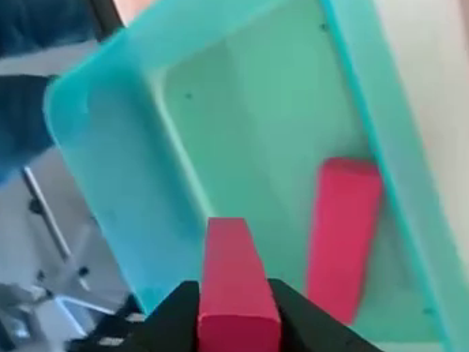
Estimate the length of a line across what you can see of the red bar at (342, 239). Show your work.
Real size ~ 2.6 cm
Opposite edges: (309, 233), (371, 245)
Size in pixels = sqrt((371 - 309)**2 + (245 - 233)**2) = 63 px
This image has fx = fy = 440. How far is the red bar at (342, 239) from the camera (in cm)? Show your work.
Depth = focal length * real size / size in pixels = 440 * 2.6 / 63 = 18.2 cm
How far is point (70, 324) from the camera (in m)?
1.874
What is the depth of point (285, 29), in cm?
18.1
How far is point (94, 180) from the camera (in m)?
0.195
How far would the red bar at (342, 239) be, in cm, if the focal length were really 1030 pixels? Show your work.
Depth = focal length * real size / size in pixels = 1030 * 2.6 / 63 = 42.5 cm
